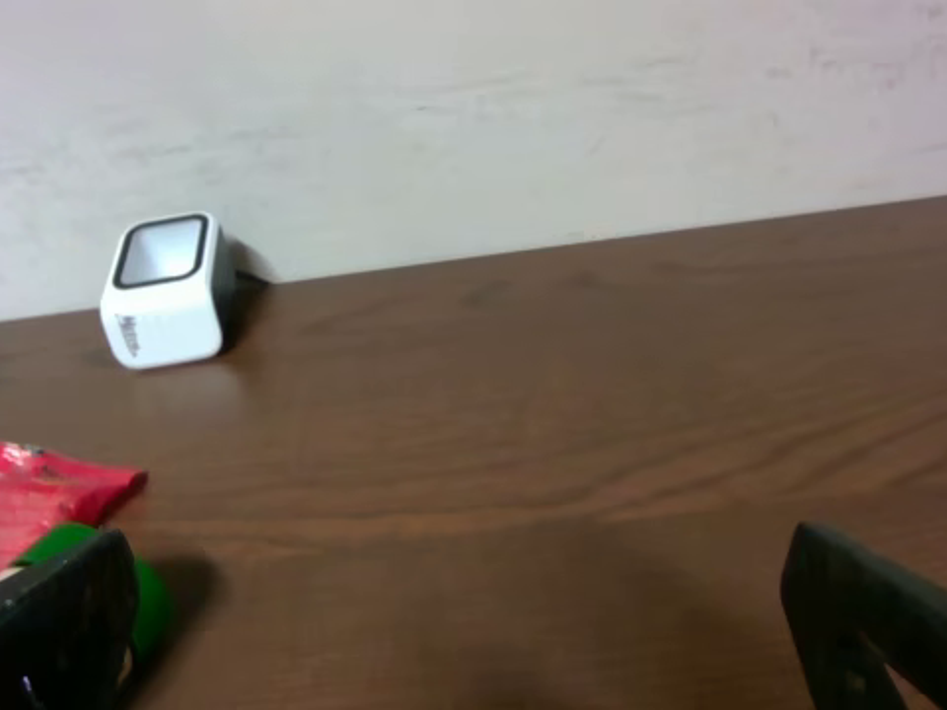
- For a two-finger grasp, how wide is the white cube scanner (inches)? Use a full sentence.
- The true width of the white cube scanner is 4 inches.
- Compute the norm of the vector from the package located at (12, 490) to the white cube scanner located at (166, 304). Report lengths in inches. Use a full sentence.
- The distance of the package located at (12, 490) from the white cube scanner located at (166, 304) is about 7 inches.
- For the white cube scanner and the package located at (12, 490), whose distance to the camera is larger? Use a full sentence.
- Checking the white cube scanner against the package located at (12, 490), the farther from the camera turns out to be the white cube scanner.
